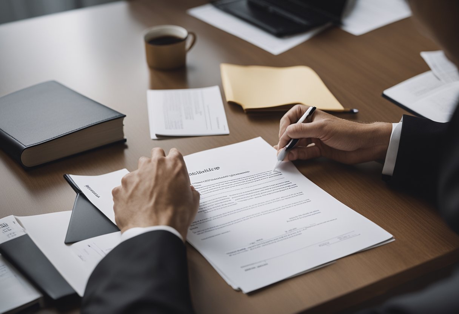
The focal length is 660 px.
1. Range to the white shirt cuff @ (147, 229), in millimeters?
764 mm
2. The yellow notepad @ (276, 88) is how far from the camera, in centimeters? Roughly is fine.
110 cm
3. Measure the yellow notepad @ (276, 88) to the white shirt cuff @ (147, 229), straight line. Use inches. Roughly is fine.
17 in
